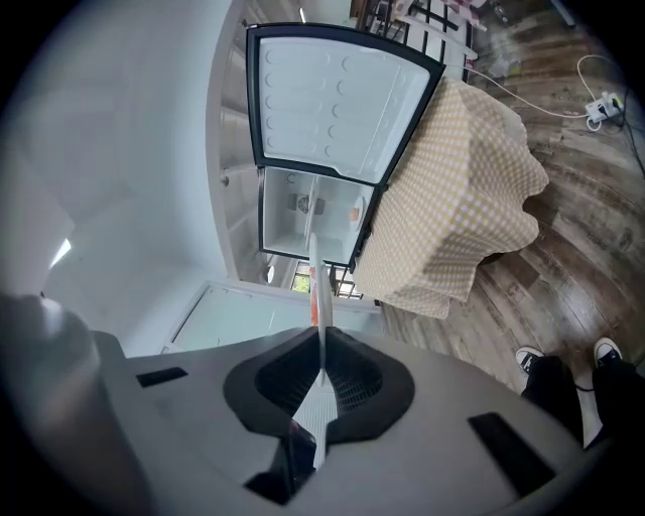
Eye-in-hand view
closer to camera: pixel (x=197, y=148) or pixel (x=242, y=304)?
=> Pixel (x=197, y=148)
distance from pixel (x=436, y=143) to pixel (x=450, y=255)?
=> Roughly 25.9 centimeters
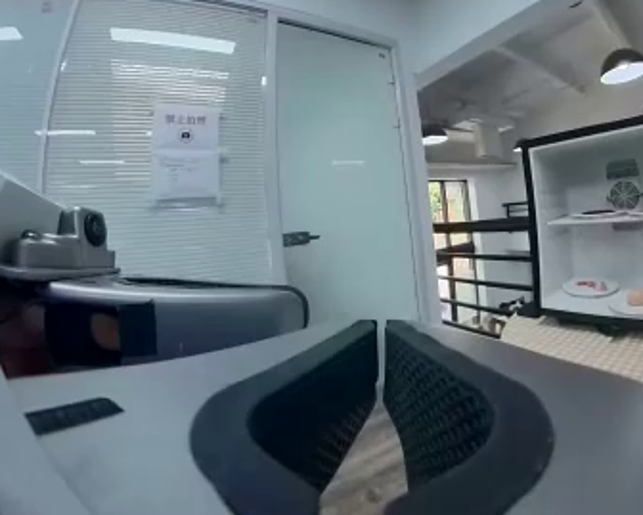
closer to camera: pixel (x=488, y=163) or pixel (x=410, y=372)?
=> Pixel (x=410, y=372)
distance from pixel (x=354, y=60) to pixel (x=529, y=39)?
=> Roughly 329.1 centimeters
